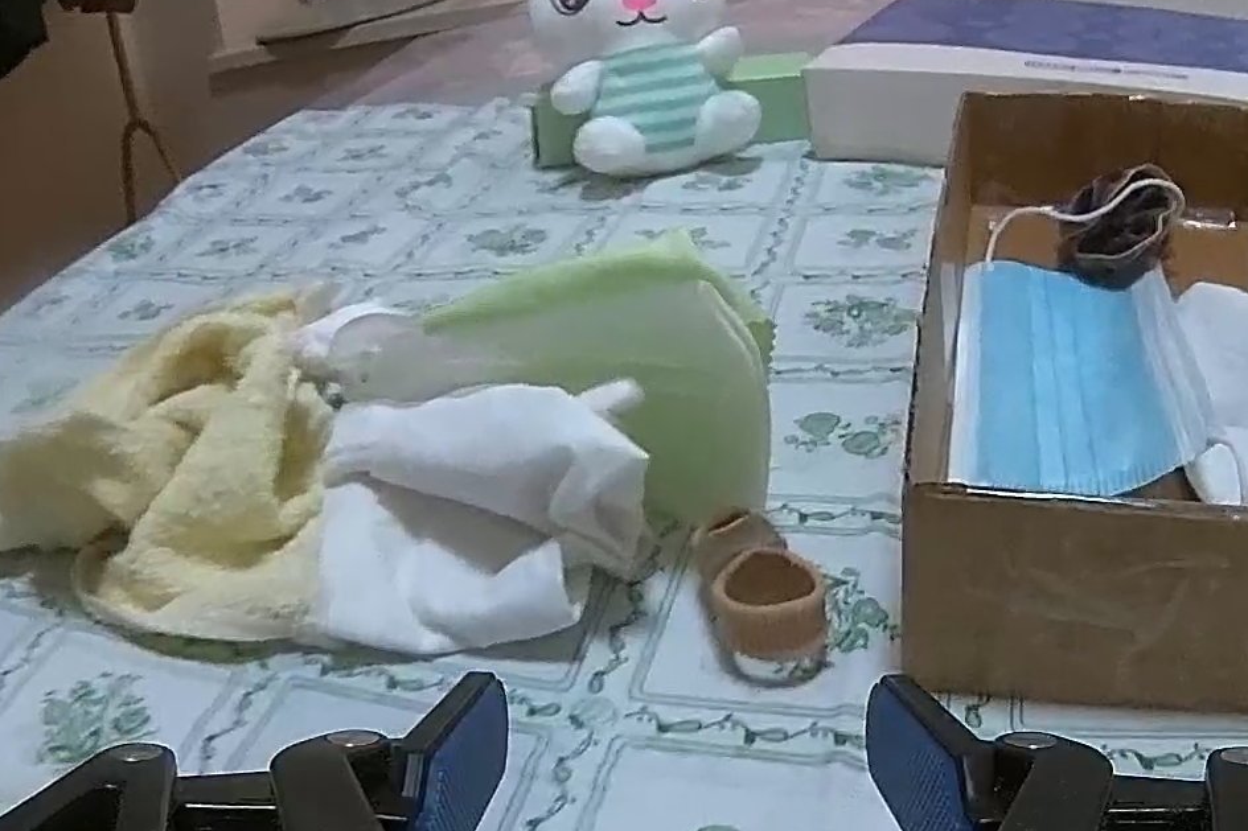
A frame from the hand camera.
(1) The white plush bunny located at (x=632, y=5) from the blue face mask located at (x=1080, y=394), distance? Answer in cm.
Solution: 36.2 cm
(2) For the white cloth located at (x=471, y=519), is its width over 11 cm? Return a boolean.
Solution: False
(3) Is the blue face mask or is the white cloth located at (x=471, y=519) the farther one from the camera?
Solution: The blue face mask
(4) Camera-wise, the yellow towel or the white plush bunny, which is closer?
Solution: The yellow towel
